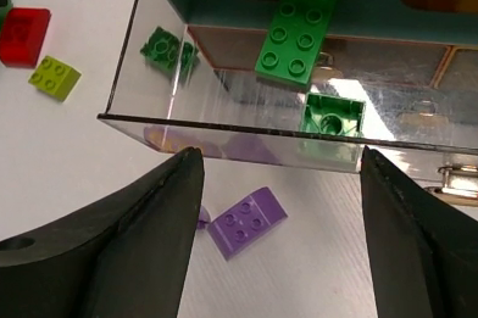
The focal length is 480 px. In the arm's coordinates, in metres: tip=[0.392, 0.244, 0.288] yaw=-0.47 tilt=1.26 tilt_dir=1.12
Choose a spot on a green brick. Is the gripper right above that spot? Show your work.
Green brick: at (55, 78)
Where the gripper would land: (312, 243)
Offset right in the image ≈ -0.242 m
Offset up in the image ≈ 0.146 m
Image right, in the arm's axes = (cos(yaw), sin(yaw)) = (cos(-0.47), sin(-0.47)) = (0.892, -0.453)
Image up, in the arm's axes = (-sin(yaw), cos(yaw)) = (0.453, 0.892)
Move = offset right × image right + offset up × image up = -0.242 × (0.892, -0.453) + 0.146 × (0.453, 0.892) = (-0.150, 0.240) m
New position = tip + move = (0.392, 0.244) + (-0.150, 0.240) = (0.242, 0.484) m
Length of the move = √((-0.150)² + 0.240²) = 0.283 m
Lined up (within 0.02 m)? 0.283 ≥ 0.02, so no
